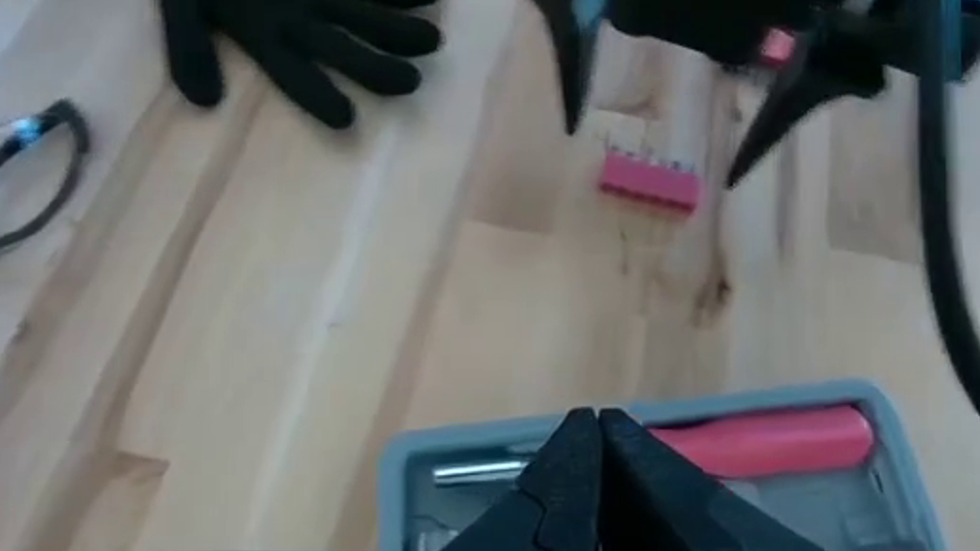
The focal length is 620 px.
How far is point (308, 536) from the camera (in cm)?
24.1
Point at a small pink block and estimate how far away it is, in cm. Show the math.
Position in the image: (658, 185)
Edge pixels: (602, 169), (697, 195)
Size in the image = √((697 - 602)² + (195 - 169)²) = 98 px
Actual size ≈ 4.9 cm
Distance from the camera = focal length × actual size / size in the image = 620 × 4.9 / 98 = 31.0 cm
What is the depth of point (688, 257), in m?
0.292
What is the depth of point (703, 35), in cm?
17.7
